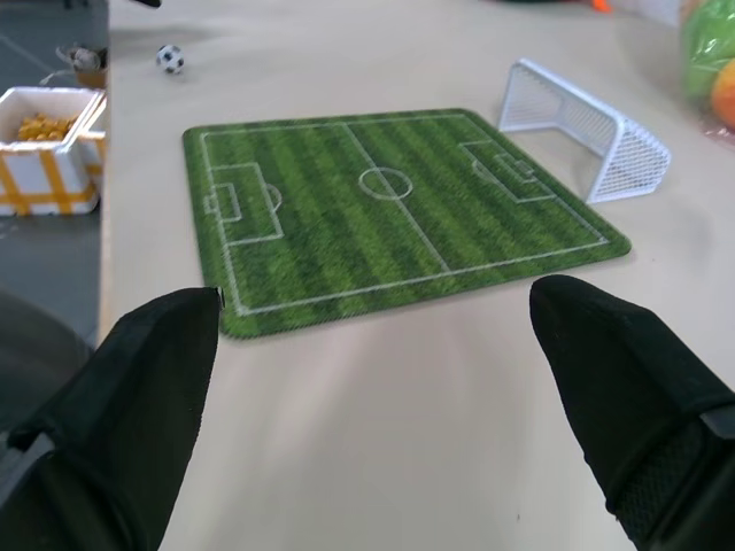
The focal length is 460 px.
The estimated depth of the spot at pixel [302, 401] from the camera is 0.167 meters.
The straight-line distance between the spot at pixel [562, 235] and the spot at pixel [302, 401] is 0.173 meters.
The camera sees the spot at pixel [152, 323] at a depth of 0.074 meters.
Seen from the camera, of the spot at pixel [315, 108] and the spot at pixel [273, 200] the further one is the spot at pixel [315, 108].
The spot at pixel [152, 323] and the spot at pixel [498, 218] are 0.223 meters apart.
